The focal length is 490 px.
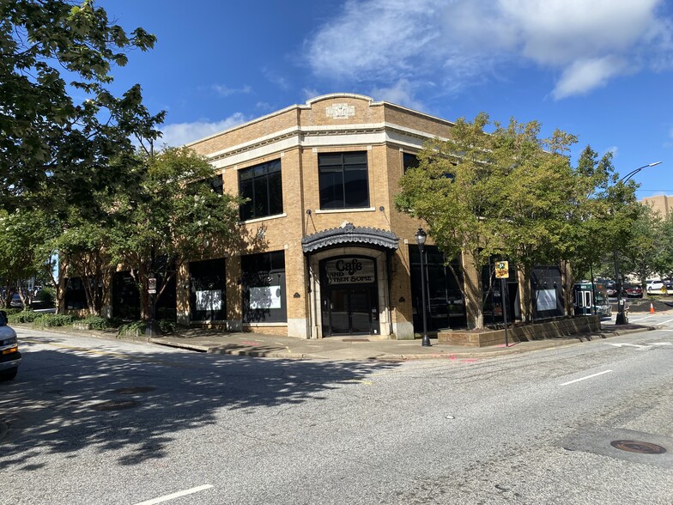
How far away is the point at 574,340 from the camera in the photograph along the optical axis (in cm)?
2066

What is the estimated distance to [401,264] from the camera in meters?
21.7

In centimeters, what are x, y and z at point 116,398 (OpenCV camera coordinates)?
(-418, 278, 936)

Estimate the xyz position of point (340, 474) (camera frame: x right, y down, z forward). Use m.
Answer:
(0.04, 2.28, 5.08)

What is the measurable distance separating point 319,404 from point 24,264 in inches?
1259

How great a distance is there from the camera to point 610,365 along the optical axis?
13.0 m

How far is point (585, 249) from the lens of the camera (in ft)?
68.1

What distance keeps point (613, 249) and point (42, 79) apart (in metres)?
25.3

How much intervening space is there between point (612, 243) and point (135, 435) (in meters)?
21.8

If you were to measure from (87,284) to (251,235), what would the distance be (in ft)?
41.9

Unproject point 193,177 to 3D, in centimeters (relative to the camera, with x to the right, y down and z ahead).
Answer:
(-657, -345, 2267)

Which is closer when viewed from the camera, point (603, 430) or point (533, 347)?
point (603, 430)

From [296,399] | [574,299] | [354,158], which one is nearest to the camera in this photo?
[296,399]

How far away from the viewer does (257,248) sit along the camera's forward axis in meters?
23.3

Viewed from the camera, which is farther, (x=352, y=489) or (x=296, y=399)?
(x=296, y=399)

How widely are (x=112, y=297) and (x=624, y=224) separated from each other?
1174 inches

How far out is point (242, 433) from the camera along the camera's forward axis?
6.79 m

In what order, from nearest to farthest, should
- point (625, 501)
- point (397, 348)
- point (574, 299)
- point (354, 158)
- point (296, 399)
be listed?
point (625, 501) → point (296, 399) → point (397, 348) → point (354, 158) → point (574, 299)

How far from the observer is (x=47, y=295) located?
2235 inches

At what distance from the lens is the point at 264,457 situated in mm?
5703

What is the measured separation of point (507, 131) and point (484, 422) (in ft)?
56.6

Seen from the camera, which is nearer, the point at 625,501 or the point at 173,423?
the point at 625,501

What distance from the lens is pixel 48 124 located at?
844 cm
